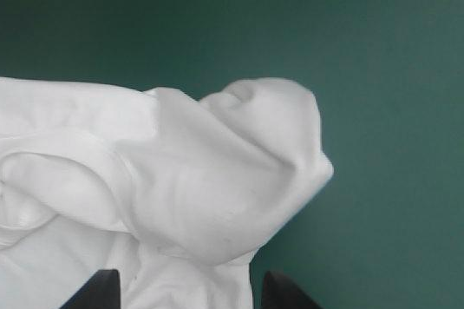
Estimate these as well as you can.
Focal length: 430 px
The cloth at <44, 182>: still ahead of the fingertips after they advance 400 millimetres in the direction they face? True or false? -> false
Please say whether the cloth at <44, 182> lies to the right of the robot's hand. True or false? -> false
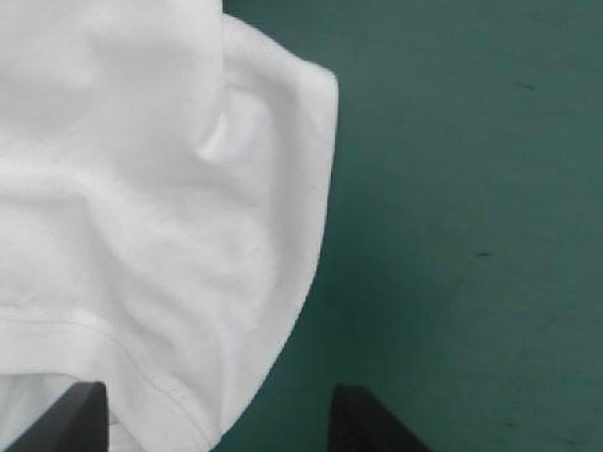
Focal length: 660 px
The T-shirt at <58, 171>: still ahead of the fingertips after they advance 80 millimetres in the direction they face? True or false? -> true
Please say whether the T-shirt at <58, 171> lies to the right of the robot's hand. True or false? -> false
